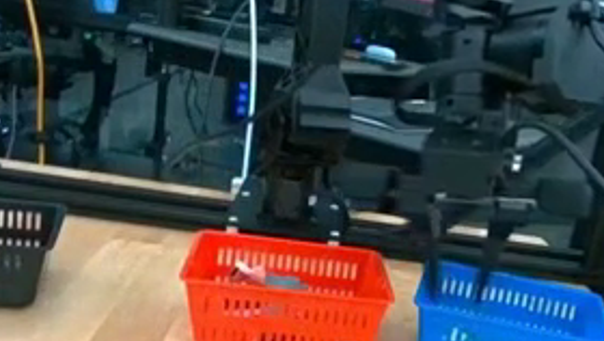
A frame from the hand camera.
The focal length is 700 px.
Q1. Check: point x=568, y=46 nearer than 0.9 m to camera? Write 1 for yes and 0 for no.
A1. 1

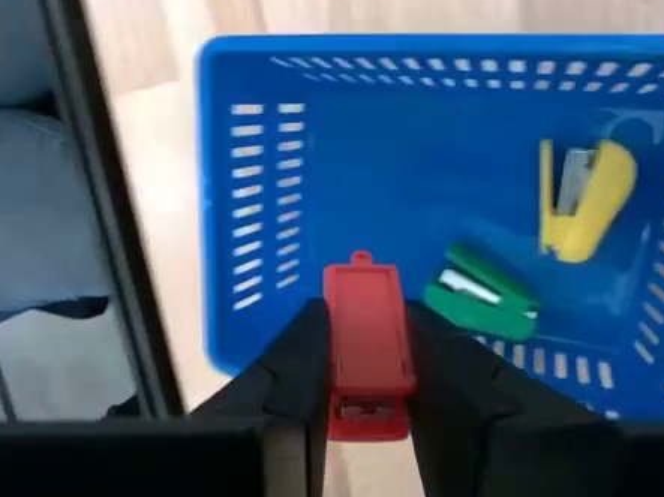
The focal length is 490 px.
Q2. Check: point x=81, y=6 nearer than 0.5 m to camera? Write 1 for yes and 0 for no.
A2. 1

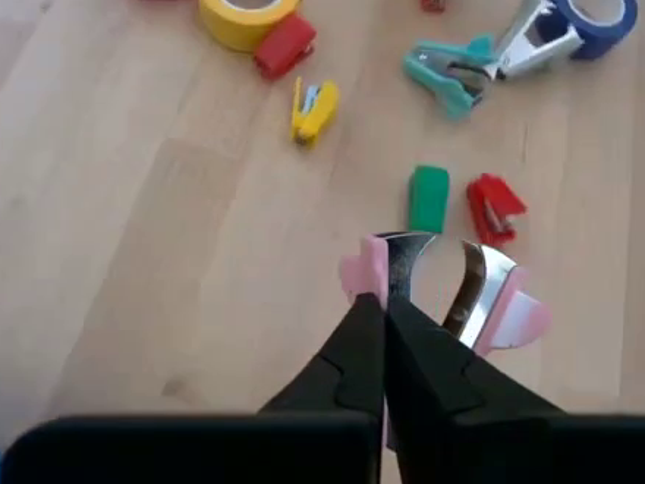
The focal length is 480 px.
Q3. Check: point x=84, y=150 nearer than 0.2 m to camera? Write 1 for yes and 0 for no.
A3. 0

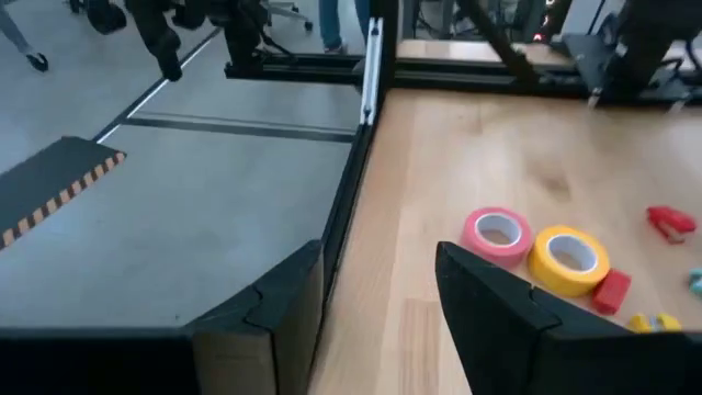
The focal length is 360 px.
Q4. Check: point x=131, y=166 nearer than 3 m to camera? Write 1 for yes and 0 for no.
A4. 1

